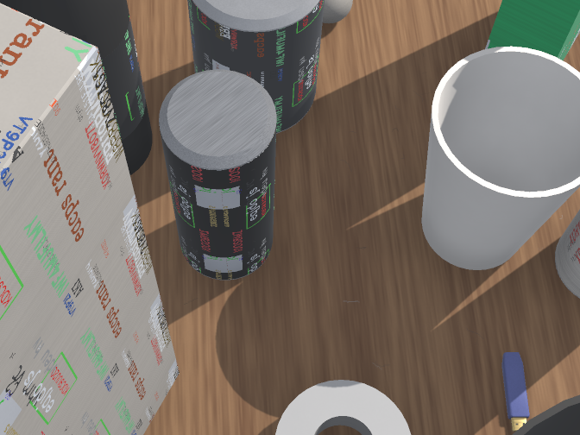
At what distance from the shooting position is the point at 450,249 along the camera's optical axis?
1.708 feet

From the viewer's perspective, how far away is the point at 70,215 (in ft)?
0.918

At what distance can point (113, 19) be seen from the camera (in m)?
0.443

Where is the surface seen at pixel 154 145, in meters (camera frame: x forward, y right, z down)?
(0.569, -0.081, -0.043)

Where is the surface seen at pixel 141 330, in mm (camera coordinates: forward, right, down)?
(403, -63, 48)

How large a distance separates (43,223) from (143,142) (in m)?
0.287

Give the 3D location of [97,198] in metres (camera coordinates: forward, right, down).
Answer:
(0.294, -0.060, -0.006)

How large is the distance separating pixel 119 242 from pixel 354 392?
198mm

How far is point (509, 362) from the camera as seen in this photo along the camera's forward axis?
0.507 metres

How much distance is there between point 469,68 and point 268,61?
106 mm

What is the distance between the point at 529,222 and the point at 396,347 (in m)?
0.104

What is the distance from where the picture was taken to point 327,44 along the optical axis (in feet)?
1.988

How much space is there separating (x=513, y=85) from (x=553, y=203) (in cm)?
7.5

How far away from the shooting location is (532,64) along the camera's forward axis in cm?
47.3

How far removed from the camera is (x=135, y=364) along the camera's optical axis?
1.371ft

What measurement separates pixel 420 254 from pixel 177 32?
0.213 meters

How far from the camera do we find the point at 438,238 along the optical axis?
1.713ft

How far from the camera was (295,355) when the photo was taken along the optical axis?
1.681 ft
